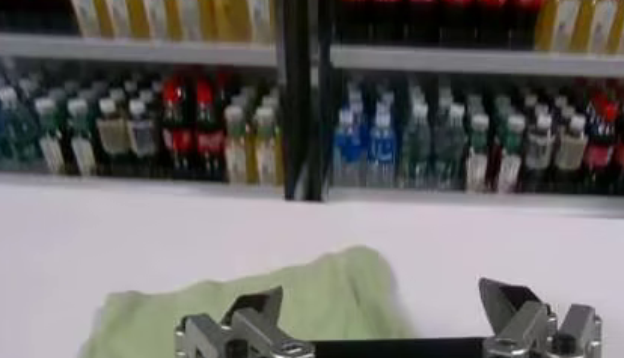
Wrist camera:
Which has the lower depth value, the surface at 430,78 or the surface at 578,285? Answer: The surface at 578,285 is nearer the lens.
Compute the depth of the surface at 585,188 in camera coordinates. Give it in inches. Answer: That's 43 inches.
How much further from the lens than the surface at 58,270 is the surface at 181,48? Give it in inches. Answer: 29 inches, approximately.
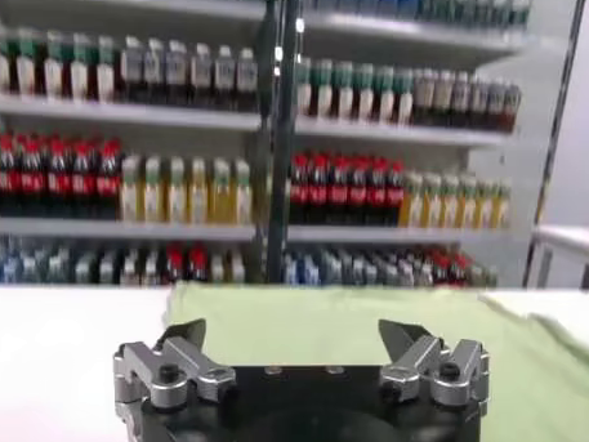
Which has the lower depth value, the surface at 228,331 or the surface at 32,38? Answer: The surface at 228,331 is nearer the lens.
Compute the depth of the surface at 188,135 in camera coordinates. Give it in inches. Answer: That's 51 inches.
How much further from the lens than the surface at 343,348 is the surface at 333,304? Give it in inches. Answer: 3 inches, approximately.
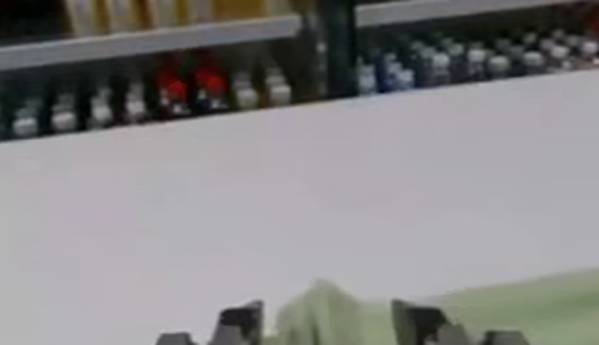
Which has the lower depth value, the surface at 326,121 or the surface at 427,80? Answer: The surface at 326,121 is nearer the lens.
Compute the depth of the surface at 185,14 in camera coordinates. Give it in inches. Answer: That's 48 inches.
How much further from the lens than the surface at 179,314 is the surface at 318,245? Give it in inches. Answer: 2 inches, approximately.
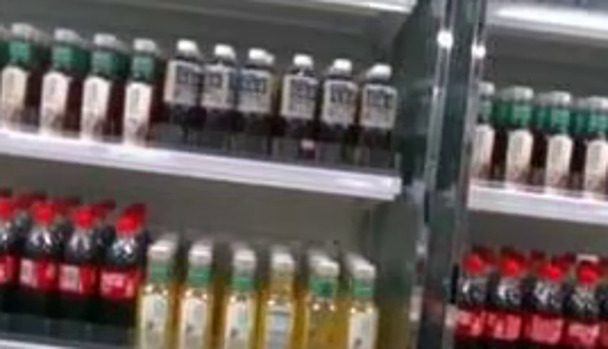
Compute the depth of the surface at 180,143 in camera coordinates. Give it in inches. Answer: That's 53 inches.
